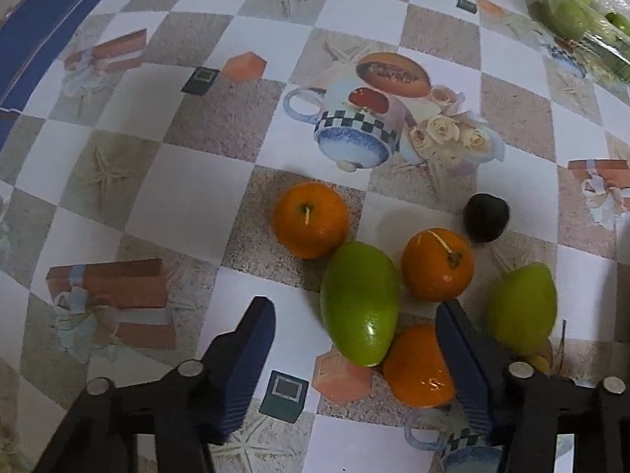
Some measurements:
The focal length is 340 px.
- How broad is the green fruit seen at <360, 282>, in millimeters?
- The span of the green fruit seen at <360, 282> from edge to edge is 33 mm.
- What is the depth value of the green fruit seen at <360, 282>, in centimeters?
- The green fruit seen at <360, 282> is at a depth of 13.8 cm.
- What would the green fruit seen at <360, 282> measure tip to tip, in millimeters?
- The length of the green fruit seen at <360, 282> is about 54 mm.
